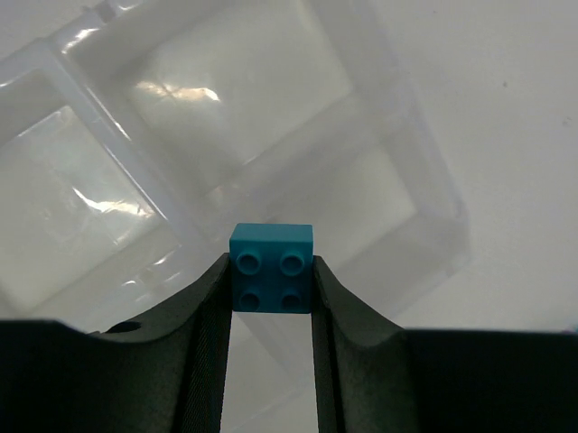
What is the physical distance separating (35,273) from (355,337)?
10.50 inches

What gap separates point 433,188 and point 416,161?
0.082 ft

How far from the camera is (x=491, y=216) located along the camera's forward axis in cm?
33.4

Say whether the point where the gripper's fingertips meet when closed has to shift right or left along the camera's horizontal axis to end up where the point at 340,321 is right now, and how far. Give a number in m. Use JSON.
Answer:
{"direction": "right", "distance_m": 0.018}

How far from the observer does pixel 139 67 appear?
23.2 centimetres

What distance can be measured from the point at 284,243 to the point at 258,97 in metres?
0.160

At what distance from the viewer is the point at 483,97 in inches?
11.84

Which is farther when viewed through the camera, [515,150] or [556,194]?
[556,194]

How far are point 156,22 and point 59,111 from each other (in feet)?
0.282

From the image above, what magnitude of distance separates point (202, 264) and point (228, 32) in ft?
0.526

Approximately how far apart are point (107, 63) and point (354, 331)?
0.200 meters

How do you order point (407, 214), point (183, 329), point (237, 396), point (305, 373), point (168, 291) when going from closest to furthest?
point (183, 329)
point (168, 291)
point (305, 373)
point (237, 396)
point (407, 214)

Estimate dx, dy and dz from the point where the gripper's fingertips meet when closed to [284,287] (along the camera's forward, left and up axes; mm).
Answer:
(-15, -4, -8)

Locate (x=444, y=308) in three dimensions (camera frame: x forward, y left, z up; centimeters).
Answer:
(34.9, -15.6, -8.9)

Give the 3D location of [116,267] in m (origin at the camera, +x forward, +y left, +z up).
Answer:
(0.259, 0.126, -0.036)

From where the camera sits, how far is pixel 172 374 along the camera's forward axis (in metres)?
0.067

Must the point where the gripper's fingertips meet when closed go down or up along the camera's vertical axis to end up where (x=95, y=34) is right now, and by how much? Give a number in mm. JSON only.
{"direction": "up", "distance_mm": 102}

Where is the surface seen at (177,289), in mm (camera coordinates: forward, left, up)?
(193, 60, -39)

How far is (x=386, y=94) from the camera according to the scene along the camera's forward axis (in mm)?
265

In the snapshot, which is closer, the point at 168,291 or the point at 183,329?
the point at 183,329

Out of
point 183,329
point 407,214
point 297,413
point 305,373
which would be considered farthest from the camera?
point 297,413

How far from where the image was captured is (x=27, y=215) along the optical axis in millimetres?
238

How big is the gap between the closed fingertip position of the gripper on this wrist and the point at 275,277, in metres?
0.017

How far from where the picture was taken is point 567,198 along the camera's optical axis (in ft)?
1.152

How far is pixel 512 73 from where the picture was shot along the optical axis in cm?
30.1

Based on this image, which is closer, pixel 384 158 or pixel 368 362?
pixel 368 362

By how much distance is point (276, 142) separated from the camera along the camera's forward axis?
0.877ft
